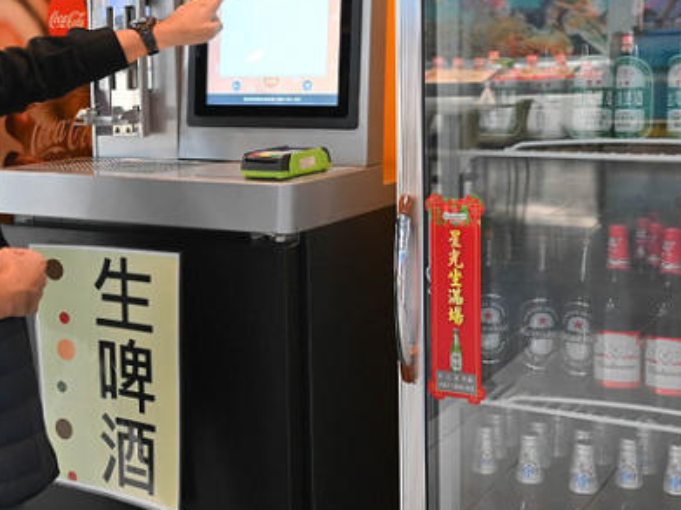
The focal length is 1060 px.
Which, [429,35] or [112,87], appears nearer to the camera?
[429,35]

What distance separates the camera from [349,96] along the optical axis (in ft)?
6.86

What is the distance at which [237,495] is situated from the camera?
2011 mm

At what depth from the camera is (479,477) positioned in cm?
213

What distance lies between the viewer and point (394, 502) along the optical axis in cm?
230

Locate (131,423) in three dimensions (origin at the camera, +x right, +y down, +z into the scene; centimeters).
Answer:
(-41, 33, 209)

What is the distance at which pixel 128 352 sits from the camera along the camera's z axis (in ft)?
6.76

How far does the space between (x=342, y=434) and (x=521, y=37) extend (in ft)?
2.69

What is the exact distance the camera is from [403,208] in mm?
1903

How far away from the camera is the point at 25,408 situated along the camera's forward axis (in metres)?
1.73

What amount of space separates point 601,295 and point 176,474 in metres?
0.87

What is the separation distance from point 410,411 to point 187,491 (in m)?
0.47

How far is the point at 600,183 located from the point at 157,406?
930mm

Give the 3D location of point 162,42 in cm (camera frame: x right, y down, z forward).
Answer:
(-35, -42, 205)

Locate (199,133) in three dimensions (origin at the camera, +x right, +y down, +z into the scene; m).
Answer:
(-0.31, -0.26, 2.26)

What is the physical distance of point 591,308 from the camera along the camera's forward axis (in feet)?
6.70

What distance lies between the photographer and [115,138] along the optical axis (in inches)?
92.0

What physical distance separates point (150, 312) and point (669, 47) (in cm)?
104

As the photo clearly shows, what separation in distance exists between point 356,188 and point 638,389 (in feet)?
2.05
